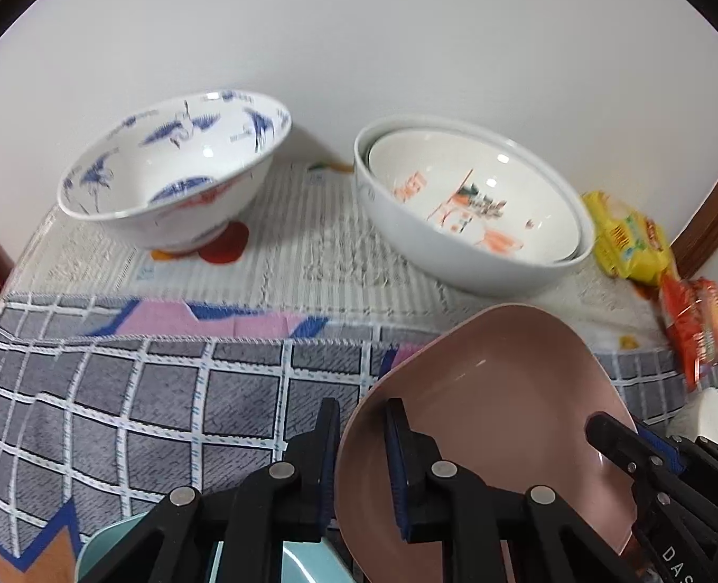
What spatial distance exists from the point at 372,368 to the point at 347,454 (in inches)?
2.81

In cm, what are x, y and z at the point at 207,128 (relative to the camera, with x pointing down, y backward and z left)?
(-15.5, -25.1, 13.8)

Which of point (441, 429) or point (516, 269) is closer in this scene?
point (441, 429)

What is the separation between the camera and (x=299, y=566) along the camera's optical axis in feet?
0.32

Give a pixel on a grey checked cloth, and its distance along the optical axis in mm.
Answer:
(127,407), 131 mm

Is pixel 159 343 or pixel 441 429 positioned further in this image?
pixel 159 343

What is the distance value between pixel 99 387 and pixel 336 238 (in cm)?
19.6

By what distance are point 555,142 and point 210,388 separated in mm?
404

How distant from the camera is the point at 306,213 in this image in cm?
26.7

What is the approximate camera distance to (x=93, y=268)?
205mm

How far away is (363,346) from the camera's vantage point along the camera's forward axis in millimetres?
176

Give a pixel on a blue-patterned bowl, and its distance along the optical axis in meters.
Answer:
[175, 170], 0.252 meters

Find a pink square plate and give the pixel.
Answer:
[492,396]

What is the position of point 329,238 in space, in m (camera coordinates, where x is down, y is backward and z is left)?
(-0.040, -0.247, 0.022)

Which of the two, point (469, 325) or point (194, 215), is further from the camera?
point (194, 215)

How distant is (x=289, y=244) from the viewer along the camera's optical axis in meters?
0.24

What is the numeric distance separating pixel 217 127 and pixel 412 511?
1.023 feet

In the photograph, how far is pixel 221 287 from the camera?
0.21m

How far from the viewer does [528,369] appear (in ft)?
0.46

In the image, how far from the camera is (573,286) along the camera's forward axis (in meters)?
0.26
